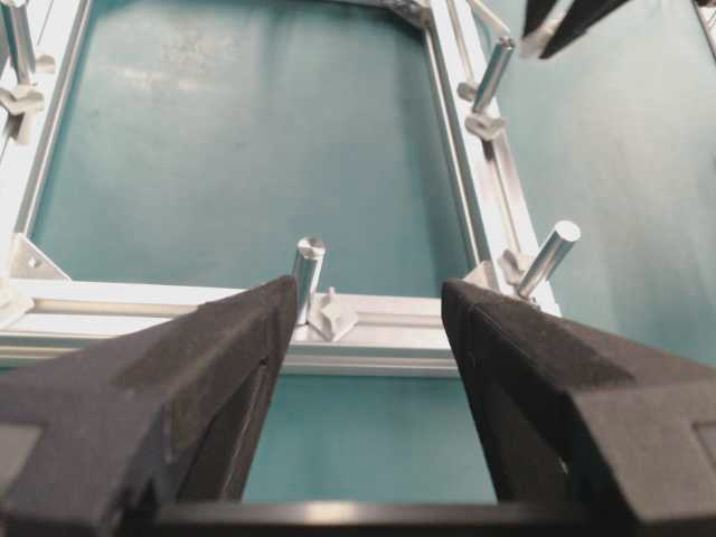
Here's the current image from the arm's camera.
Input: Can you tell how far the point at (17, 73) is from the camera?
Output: It's roughly 39.2 cm from the lens.
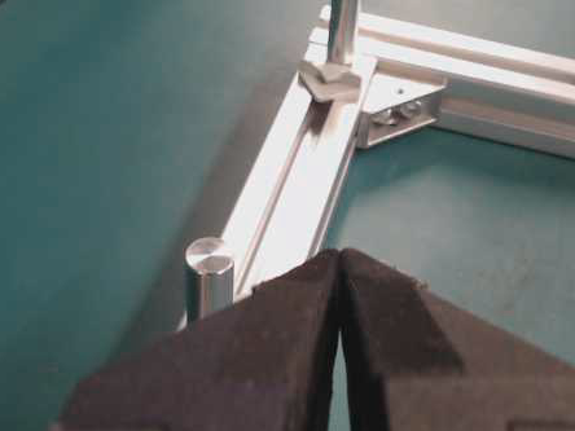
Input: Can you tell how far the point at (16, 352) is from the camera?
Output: It's roughly 26.7 cm from the lens.
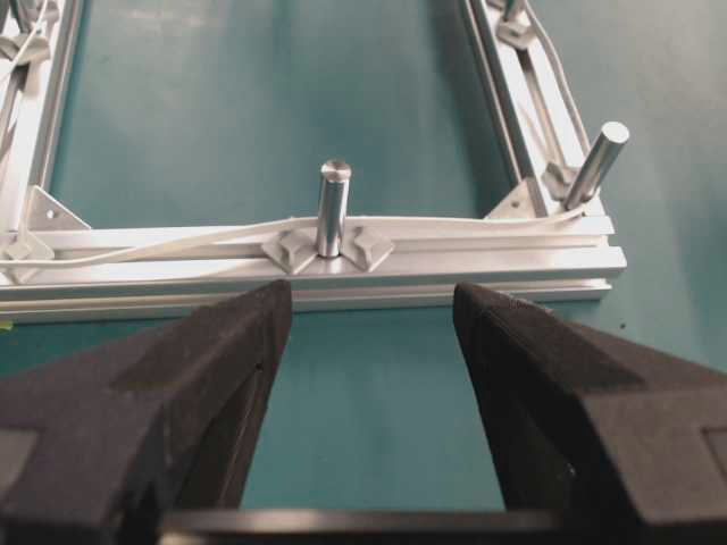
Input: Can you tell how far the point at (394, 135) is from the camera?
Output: It's roughly 41.0 cm from the lens.
